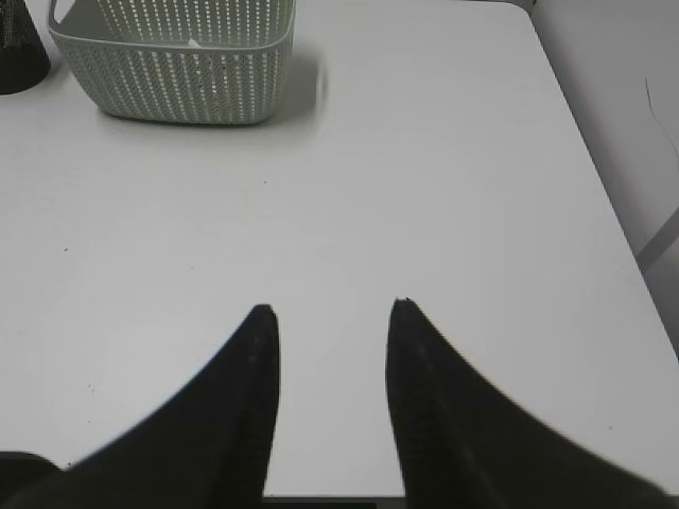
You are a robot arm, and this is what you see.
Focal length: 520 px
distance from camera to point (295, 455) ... 32 centimetres
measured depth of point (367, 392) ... 34 centimetres
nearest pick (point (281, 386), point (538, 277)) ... Point (281, 386)
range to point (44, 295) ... 38 centimetres
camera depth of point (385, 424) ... 33 centimetres
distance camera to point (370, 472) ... 32 centimetres
